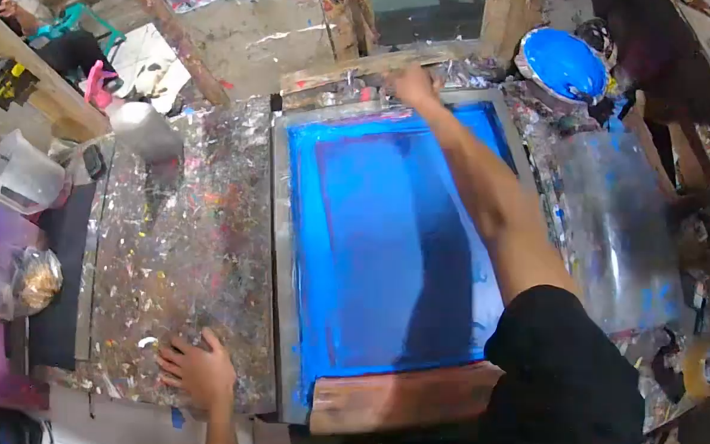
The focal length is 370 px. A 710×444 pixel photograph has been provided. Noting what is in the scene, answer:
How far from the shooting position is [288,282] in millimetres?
566

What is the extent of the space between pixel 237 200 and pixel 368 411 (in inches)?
16.93

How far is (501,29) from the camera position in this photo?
743 millimetres

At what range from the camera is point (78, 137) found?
0.721m

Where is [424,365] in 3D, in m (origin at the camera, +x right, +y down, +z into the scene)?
(0.111, 0.213, 0.518)

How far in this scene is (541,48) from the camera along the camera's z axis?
2.099 ft

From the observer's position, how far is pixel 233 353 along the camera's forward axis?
21.71 inches

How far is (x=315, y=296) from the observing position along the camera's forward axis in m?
0.575

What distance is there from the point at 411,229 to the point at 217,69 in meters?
0.528

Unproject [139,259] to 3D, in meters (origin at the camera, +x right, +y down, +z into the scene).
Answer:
(-0.417, 0.075, 0.625)

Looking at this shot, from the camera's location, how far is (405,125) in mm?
640

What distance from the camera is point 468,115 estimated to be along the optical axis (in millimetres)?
628

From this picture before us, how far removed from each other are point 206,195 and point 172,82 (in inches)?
50.80

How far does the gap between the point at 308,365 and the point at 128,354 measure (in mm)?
351

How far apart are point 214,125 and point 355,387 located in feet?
1.897

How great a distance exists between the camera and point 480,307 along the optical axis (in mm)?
545

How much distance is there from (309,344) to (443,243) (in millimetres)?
263

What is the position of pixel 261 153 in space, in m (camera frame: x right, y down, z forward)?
(-0.178, -0.131, 0.679)
